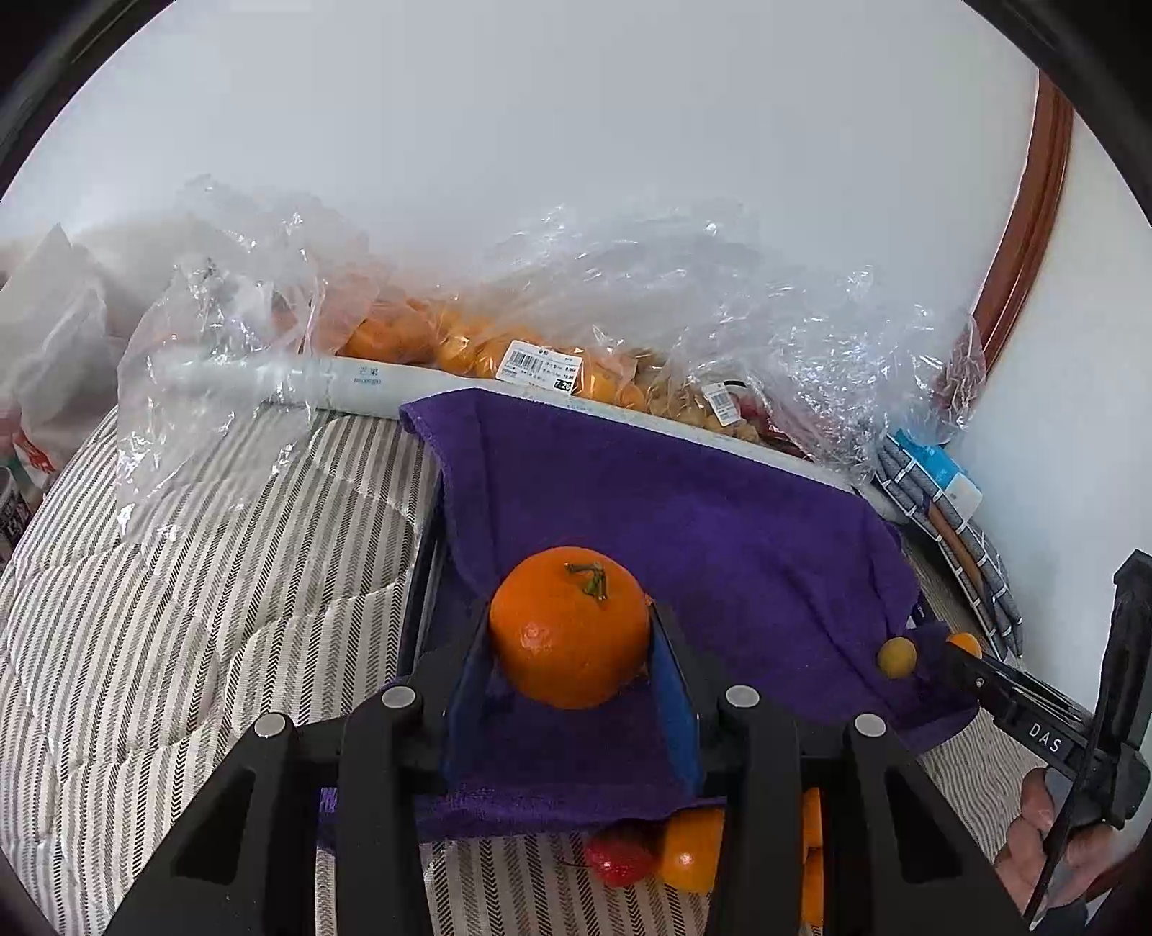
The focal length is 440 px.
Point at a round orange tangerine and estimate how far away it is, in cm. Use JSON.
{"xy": [568, 625], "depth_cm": 10.0}
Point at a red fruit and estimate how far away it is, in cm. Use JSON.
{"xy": [621, 855], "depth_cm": 10.4}
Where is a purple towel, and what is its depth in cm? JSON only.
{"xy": [706, 525], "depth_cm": 26.6}
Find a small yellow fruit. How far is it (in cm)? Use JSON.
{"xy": [897, 656], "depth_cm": 19.5}
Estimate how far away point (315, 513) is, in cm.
19.2
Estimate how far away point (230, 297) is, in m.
0.172
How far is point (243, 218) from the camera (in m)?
0.129
